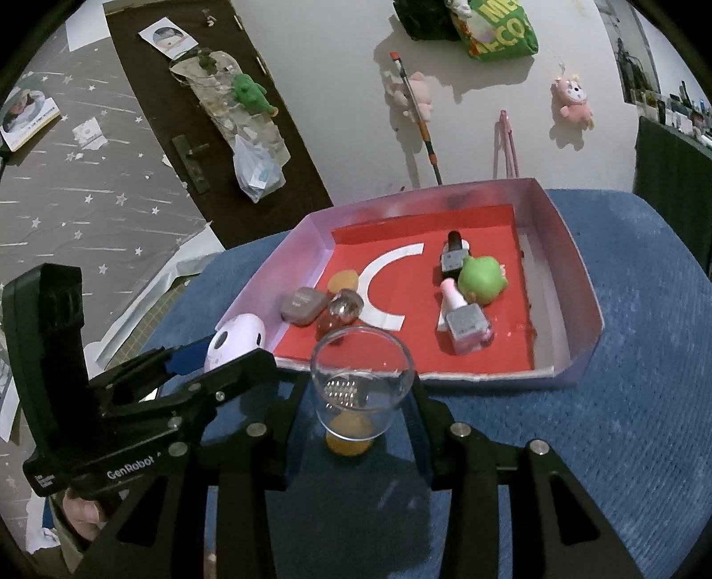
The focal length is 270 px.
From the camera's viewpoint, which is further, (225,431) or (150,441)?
(225,431)

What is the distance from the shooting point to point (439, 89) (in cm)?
89.3

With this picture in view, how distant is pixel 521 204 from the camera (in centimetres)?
26.2

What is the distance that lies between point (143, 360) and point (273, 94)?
1530 millimetres

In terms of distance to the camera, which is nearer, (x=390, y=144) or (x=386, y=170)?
(x=390, y=144)

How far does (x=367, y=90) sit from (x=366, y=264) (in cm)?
119.1

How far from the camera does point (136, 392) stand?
0.426 ft

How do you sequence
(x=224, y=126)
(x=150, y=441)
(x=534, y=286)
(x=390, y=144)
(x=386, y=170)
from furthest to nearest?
(x=386, y=170) > (x=390, y=144) > (x=224, y=126) > (x=534, y=286) > (x=150, y=441)

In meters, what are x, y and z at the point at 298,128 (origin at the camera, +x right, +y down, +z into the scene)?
(-0.330, -1.015, 1.270)

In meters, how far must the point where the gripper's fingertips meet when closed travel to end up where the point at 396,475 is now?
0.086

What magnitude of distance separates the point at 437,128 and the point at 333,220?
1.078 meters

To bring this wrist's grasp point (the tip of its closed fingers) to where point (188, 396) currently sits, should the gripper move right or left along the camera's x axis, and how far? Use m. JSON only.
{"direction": "left", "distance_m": 0.076}

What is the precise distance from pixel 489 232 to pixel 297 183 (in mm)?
1259

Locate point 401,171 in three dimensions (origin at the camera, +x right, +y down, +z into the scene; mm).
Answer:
(236, -729, 1302)

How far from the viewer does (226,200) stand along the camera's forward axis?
933 millimetres

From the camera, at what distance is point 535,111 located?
77.8 cm

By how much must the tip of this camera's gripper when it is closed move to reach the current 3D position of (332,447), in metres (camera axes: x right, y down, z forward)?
(-0.019, 0.063, 0.049)

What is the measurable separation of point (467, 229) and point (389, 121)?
1.143 meters

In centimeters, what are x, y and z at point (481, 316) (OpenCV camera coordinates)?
(9.8, 0.6, 19.9)

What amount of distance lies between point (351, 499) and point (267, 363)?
11.3 centimetres

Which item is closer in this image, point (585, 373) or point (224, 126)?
point (585, 373)

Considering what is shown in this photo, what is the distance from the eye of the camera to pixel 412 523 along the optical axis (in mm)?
131

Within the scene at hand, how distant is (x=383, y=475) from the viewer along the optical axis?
0.163 meters

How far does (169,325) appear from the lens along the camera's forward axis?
1.600ft

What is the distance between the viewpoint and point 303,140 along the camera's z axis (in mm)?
1322

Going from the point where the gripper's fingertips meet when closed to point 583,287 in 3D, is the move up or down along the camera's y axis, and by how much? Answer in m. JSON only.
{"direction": "up", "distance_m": 0.051}

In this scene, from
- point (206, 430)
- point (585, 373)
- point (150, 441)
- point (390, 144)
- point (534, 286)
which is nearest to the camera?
point (150, 441)
